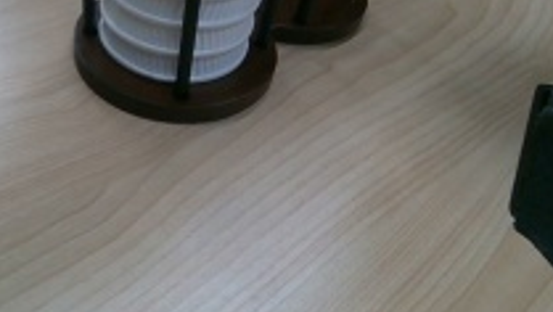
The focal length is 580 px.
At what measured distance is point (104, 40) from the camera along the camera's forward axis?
10.76 inches

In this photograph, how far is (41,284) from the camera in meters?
0.196

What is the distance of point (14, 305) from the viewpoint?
18.9 centimetres

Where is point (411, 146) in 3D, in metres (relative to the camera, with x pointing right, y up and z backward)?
(0.064, 0.005, -0.298)

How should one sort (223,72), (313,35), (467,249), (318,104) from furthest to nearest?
(313,35) → (318,104) → (223,72) → (467,249)

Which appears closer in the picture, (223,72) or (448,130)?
(223,72)

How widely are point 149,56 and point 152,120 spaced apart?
0.030m

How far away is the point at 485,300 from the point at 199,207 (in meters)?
0.114

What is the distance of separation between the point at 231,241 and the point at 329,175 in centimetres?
6.1

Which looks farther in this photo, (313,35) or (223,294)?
(313,35)

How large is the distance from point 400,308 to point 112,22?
17.2 cm

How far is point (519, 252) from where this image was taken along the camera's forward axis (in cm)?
26.6

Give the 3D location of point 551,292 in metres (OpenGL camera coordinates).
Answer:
(0.106, -0.052, -0.255)

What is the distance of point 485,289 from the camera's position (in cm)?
24.7

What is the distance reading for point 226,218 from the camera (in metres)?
0.238

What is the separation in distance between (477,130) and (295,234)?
0.429ft

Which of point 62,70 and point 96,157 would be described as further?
point 62,70

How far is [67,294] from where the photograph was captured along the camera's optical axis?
0.197m

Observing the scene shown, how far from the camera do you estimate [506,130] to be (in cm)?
32.5

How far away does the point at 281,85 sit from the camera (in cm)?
30.7

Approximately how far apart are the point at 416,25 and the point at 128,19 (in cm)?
20.4

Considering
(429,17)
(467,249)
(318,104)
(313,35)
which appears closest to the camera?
(467,249)

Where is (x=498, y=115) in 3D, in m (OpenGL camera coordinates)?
(0.117, 0.023, -0.334)
